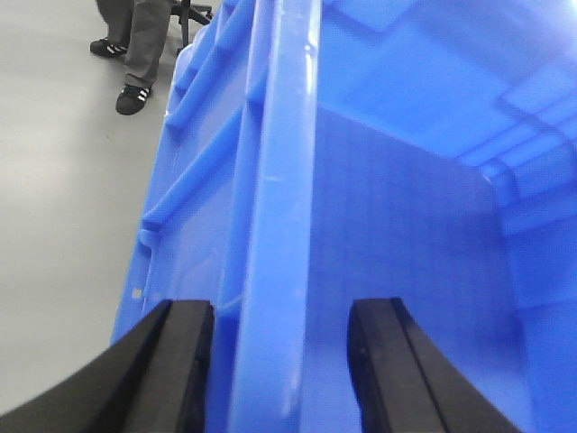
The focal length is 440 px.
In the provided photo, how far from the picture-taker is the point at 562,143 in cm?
34.1

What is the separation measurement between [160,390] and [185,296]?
0.128 metres

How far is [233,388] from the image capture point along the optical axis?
105 millimetres

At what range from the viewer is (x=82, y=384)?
72mm

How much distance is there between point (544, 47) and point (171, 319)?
0.255 m

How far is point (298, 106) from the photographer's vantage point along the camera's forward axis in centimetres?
10.2

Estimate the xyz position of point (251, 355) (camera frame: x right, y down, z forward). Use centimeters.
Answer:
(-0.6, 3.8, 10.6)

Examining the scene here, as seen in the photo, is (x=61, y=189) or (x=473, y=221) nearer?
(x=473, y=221)

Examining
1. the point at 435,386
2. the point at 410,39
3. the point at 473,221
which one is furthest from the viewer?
the point at 473,221

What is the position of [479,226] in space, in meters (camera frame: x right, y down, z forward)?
(0.162, 0.024, 0.361)

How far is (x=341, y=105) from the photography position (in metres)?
0.316

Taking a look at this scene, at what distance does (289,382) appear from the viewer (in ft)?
0.346

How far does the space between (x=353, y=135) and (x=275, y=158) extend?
0.808ft

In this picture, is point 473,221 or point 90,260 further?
point 90,260

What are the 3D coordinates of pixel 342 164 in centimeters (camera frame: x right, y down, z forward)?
(4.7, -2.3, 32.2)

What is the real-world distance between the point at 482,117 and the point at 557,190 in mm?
86

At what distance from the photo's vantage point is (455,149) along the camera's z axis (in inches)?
14.28

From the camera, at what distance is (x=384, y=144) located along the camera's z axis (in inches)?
13.30

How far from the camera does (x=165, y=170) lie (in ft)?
1.062

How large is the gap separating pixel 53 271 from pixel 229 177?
1.097 m

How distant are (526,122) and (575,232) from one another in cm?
8.7

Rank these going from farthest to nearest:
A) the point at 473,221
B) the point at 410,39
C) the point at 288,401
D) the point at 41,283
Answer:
the point at 41,283, the point at 473,221, the point at 410,39, the point at 288,401

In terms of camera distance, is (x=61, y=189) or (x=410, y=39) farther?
(x=61, y=189)
